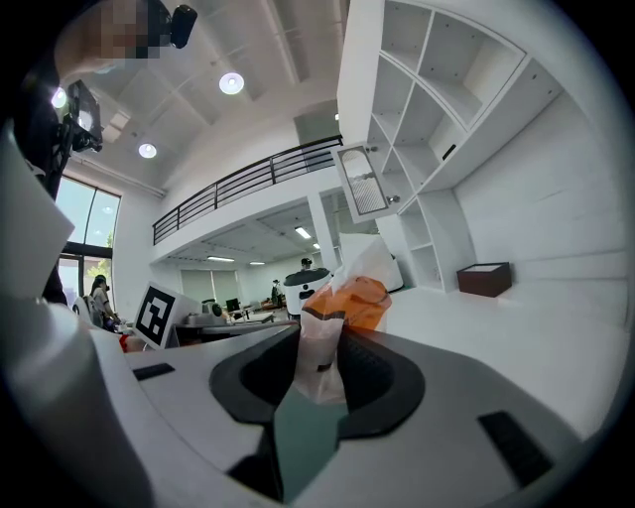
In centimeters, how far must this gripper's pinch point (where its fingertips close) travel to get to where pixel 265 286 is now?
636.8

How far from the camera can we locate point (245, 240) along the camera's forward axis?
13.580ft

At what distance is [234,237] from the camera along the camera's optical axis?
3760 mm

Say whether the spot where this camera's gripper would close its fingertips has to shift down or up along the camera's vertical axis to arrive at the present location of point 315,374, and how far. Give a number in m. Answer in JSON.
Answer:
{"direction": "down", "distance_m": 0.039}

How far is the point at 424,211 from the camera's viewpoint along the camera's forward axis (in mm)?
632

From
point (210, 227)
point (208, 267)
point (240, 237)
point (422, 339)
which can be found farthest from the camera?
point (208, 267)

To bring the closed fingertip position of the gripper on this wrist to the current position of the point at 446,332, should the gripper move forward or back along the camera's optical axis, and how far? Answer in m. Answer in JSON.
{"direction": "forward", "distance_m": 0.211}

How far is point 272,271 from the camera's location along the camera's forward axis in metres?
5.957

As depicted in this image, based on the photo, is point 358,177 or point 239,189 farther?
point 239,189

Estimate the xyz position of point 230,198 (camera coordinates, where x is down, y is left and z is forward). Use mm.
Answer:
(-1180, 1953, 2895)

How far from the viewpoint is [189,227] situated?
2909 mm

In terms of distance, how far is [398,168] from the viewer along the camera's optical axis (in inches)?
35.82

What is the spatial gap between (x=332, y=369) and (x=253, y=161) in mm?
3850

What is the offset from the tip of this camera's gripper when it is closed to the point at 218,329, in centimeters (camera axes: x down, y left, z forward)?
(2.4, 9.4, 1.7)

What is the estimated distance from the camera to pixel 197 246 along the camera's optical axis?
3.610 m

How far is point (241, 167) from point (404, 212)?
354.4cm

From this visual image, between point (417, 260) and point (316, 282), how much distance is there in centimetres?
91.3

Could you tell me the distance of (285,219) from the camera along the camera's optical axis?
11.915 ft

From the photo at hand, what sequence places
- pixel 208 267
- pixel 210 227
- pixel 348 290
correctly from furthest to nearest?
pixel 208 267 > pixel 210 227 > pixel 348 290

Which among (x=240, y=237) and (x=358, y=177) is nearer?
(x=358, y=177)

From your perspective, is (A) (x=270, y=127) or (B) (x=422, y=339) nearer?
(B) (x=422, y=339)

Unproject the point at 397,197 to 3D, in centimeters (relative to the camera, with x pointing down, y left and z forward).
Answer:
(-37.5, -52.8, 92.5)

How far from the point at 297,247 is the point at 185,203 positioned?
3.757m

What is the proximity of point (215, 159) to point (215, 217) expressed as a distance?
1789 millimetres

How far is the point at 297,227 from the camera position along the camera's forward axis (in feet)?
12.951

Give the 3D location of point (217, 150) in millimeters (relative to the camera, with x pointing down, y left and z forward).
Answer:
(-2733, 2721, 3071)

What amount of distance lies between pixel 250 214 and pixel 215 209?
988mm
